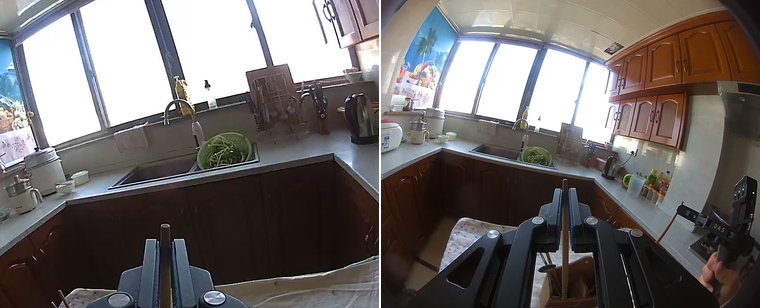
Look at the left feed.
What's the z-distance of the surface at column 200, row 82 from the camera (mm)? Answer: 1814 millimeters.
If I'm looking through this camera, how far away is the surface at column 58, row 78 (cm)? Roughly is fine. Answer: 204 centimeters.
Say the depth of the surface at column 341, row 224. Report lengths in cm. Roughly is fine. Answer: 103 centimeters.
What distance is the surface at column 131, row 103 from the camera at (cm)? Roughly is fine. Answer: 199 centimeters.
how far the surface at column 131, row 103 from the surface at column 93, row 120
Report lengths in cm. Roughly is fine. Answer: 36 centimeters.
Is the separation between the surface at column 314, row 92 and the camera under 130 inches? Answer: Yes.
